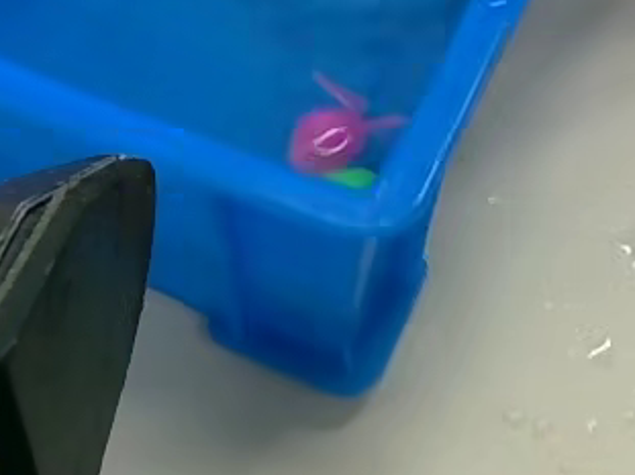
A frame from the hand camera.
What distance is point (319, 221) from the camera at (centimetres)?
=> 14.7
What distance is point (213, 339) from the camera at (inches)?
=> 8.4
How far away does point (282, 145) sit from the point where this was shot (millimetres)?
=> 233
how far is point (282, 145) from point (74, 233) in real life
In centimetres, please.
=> 16.5
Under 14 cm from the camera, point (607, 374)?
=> no
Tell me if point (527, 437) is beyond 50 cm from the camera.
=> no
